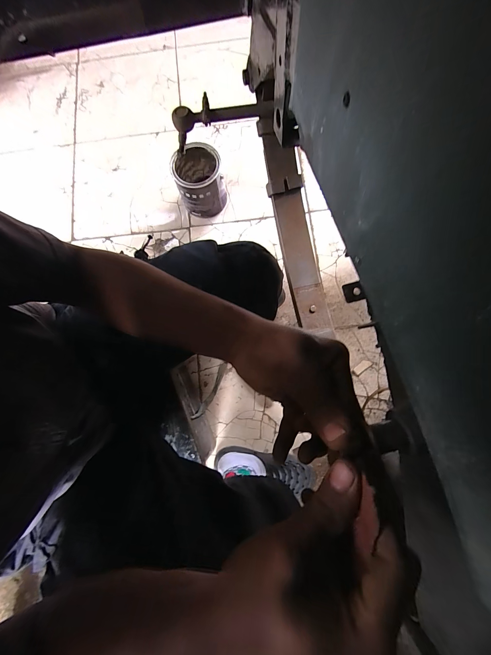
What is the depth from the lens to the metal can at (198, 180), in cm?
85.5
